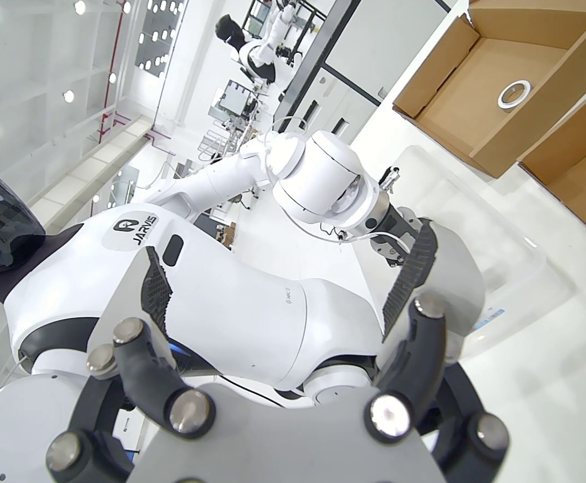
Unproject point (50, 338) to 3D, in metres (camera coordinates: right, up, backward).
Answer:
(-0.302, -0.120, -0.317)

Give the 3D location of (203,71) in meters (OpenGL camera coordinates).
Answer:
(-2.067, 3.808, -5.731)

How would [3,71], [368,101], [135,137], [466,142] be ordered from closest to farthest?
1. [466,142]
2. [368,101]
3. [3,71]
4. [135,137]

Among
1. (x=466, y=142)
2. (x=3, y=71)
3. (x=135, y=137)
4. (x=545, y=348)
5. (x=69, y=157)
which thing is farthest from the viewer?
(x=135, y=137)

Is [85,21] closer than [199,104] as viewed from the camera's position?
Yes

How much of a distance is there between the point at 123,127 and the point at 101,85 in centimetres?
93.3

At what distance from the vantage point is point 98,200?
208.87 inches

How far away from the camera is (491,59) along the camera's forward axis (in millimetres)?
464

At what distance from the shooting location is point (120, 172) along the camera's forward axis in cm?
559.1

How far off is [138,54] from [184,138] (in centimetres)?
196.3

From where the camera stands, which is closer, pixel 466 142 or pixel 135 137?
pixel 466 142

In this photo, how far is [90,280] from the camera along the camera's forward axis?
33.8 centimetres

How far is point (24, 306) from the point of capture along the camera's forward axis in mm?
334

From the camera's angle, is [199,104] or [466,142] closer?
[466,142]

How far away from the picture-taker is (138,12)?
4851 mm

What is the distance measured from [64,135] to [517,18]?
267.40 inches

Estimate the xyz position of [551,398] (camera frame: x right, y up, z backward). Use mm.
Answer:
(262, -160, -251)

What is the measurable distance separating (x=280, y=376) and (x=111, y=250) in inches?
13.35

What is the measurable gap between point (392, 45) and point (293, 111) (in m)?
0.418

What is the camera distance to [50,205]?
4.473m

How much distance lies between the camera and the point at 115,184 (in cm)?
555.3

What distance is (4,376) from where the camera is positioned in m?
3.252

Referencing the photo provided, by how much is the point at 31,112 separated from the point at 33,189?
1.430 metres
